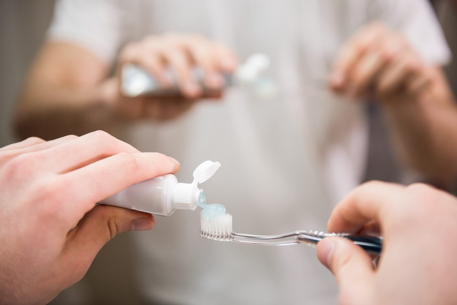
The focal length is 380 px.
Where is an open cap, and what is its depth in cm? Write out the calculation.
Location: (192, 189)
Opposite edges: (178, 208), (213, 162)
Size in pixels = √((213 - 178)² + (208 - 162)²) = 58 px
Physical size ≈ 3.4 cm
Distance = focal length · physical size / size in pixels = 380 · 3.4 / 58 = 22.3 cm
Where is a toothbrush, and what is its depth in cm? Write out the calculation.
Location: (293, 238)
Opposite edges: (201, 228), (381, 244)
Size in pixels = √((381 - 201)² + (244 - 228)²) = 181 px
Physical size ≈ 11.4 cm
Distance = focal length · physical size / size in pixels = 380 · 11.4 / 181 = 23.9 cm
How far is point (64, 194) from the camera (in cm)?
19.5
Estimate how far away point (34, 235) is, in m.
0.193
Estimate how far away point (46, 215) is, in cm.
19.3
